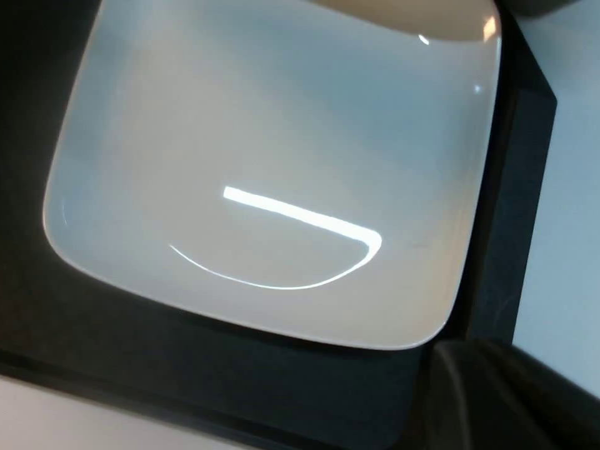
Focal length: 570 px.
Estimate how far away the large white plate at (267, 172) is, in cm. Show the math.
Actual span ≈ 25.1 cm
Opposite edges: (66, 116), (479, 183)
Span in pixels = √((479 − 66)² + (183 − 116)²) = 418 px
Depth = focal length × actual span ÷ span in pixels = 570 × 25.1 ÷ 418 = 34.2 cm
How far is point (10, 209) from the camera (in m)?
0.331
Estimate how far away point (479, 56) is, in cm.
35.9
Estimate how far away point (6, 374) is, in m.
0.316
